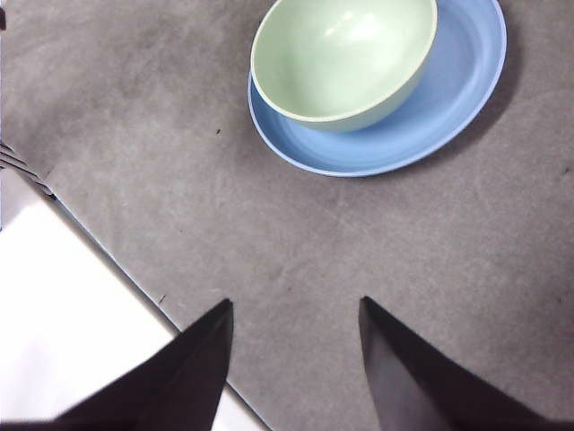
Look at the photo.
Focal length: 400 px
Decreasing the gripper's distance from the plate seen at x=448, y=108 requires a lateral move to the right.
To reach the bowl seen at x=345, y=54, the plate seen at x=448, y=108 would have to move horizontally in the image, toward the left.
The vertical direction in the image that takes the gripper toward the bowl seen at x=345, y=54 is up.
